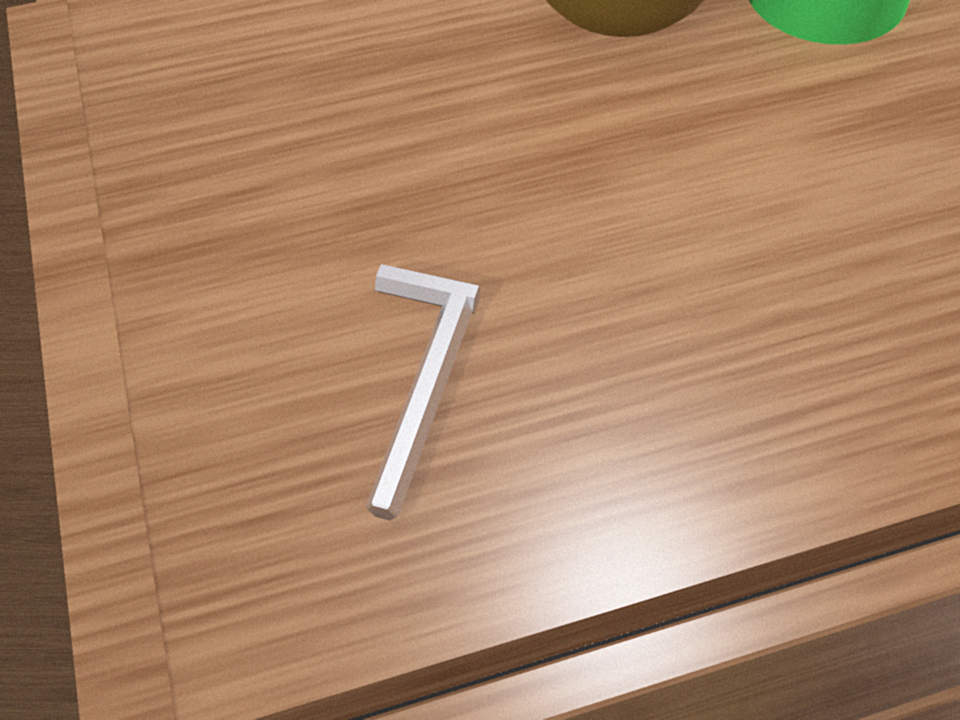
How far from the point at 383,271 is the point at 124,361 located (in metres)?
0.061

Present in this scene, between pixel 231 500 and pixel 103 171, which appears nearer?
pixel 231 500

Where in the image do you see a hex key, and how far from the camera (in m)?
(425, 379), 0.235 m

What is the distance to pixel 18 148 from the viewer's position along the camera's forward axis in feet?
6.078

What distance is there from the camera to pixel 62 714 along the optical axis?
4.339ft

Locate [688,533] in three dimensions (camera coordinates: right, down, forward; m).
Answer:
(0.042, 0.035, 0.221)

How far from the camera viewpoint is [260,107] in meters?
0.291

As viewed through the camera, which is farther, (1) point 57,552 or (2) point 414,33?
(1) point 57,552

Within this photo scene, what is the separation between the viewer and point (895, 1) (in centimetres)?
29.5

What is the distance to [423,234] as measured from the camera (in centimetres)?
26.6

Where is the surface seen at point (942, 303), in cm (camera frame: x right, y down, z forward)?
(10.6, -1.3, 25.3)

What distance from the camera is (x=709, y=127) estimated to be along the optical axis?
285 mm

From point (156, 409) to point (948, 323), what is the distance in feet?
0.584

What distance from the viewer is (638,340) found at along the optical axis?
0.248 m

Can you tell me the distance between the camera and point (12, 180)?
71.33 inches

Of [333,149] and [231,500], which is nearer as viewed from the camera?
[231,500]

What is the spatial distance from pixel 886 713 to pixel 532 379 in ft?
0.605

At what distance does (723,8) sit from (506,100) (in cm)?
7.2
